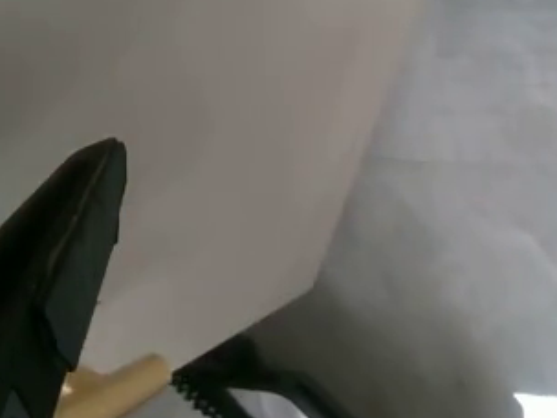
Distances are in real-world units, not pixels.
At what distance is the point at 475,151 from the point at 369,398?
0.32 metres

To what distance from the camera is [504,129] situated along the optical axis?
0.69m

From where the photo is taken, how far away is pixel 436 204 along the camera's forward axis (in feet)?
2.33

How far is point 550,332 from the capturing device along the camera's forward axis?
0.68 meters

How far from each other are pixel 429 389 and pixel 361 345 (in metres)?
0.09

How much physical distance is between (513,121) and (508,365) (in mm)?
283

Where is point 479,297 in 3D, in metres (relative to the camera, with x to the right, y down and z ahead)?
(0.235, 0.104, 0.695)

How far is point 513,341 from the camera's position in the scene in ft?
2.25

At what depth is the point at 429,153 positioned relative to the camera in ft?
2.34

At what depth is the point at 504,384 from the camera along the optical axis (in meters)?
0.69

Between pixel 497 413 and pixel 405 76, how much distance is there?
41.3cm

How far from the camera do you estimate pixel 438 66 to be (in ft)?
2.33

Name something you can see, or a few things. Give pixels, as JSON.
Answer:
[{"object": "handle", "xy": [116, 389]}]

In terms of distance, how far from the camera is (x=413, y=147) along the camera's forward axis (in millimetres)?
718

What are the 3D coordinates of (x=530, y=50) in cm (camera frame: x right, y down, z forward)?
(30.0, -18.8, 68.5)
